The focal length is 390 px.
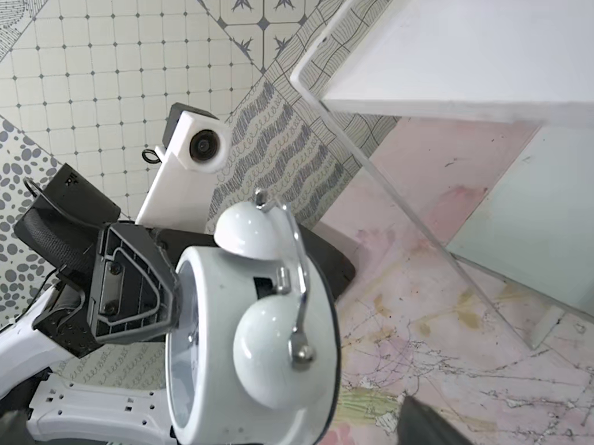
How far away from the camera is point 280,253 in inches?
5.72

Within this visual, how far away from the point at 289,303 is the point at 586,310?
221 millimetres

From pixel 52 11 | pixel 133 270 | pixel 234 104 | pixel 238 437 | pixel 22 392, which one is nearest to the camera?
pixel 238 437

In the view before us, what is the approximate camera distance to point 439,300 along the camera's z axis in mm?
533

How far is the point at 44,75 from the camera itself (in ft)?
1.78

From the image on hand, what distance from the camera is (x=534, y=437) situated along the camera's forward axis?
0.40 m

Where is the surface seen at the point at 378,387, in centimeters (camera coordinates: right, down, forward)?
(9.2, 18.7, 51.2)

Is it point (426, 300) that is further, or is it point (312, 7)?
point (312, 7)

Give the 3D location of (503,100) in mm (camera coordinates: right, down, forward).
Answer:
(71, -41, 156)

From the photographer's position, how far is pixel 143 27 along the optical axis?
59.4 cm

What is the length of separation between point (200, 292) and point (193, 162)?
0.416ft

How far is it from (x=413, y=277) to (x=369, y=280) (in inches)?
2.70

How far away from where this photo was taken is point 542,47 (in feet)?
0.52

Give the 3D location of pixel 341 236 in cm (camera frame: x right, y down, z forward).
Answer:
(7.1, 2.3, 72.0)

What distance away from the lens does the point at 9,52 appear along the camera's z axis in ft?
1.68

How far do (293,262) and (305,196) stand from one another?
2.228 feet

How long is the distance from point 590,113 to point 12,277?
30.04 inches

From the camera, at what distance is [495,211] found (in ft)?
1.14

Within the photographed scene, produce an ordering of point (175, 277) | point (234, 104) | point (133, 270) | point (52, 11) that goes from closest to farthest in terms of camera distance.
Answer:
point (175, 277)
point (133, 270)
point (52, 11)
point (234, 104)

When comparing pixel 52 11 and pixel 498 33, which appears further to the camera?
pixel 52 11

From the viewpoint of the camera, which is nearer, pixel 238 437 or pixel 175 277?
pixel 238 437

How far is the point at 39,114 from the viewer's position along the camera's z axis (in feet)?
1.82

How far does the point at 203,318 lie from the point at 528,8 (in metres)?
0.17
